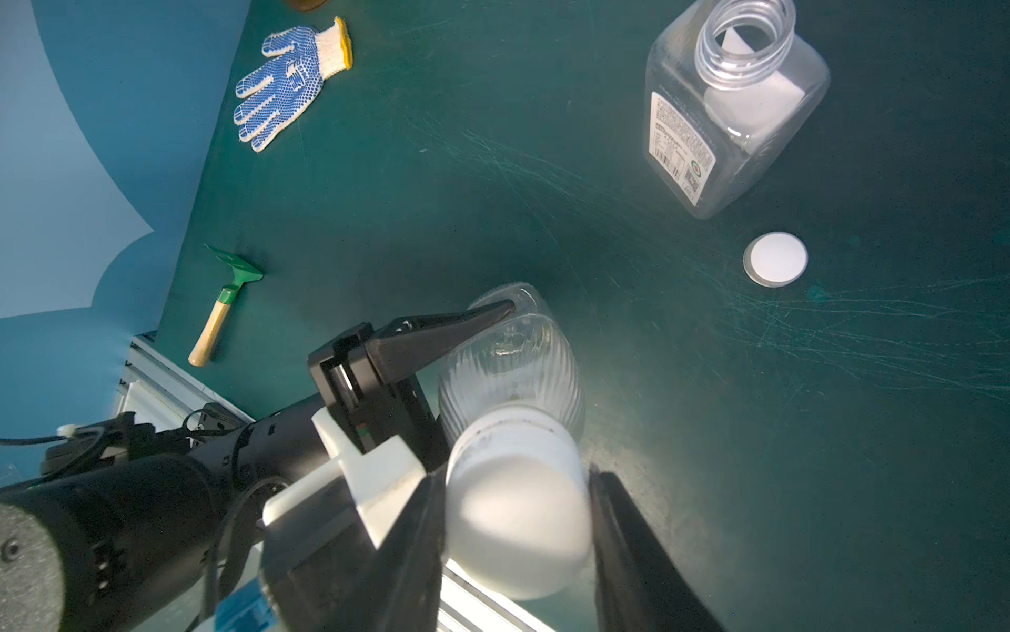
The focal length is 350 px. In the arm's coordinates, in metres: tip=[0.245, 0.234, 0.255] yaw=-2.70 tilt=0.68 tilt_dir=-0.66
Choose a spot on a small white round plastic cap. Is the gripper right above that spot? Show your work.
Small white round plastic cap: pixel (514, 530)
Where the gripper would land: (525, 500)
Error right in the image ~ 0.001 m
Error up in the image ~ -0.004 m
Image right, in the arm's axes = (cos(yaw), sin(yaw)) = (cos(-2.70), sin(-2.70)) = (-0.904, -0.427)
Image up, in the arm's axes = (-sin(yaw), cos(yaw)) = (0.427, -0.904)
Move = error right * image right + error up * image up = 0.001 * (-0.904, -0.427) + (-0.004) * (0.427, -0.904) = (-0.003, 0.003) m
Goal = tip + move = (0.245, 0.234) + (-0.003, 0.003) = (0.242, 0.237) m
Distance to move = sqrt((-0.003)**2 + 0.003**2) = 0.004 m
Lined up (within 0.02 m)? 0.004 < 0.02, so yes
